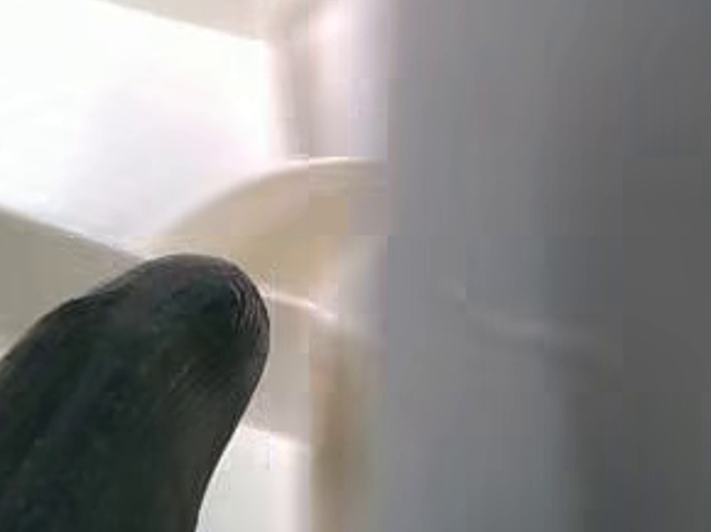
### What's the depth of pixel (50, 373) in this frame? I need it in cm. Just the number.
7.1

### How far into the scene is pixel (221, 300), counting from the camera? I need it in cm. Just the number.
8.2

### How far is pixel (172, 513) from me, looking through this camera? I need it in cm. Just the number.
8.3

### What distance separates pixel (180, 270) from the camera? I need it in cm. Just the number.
8.1

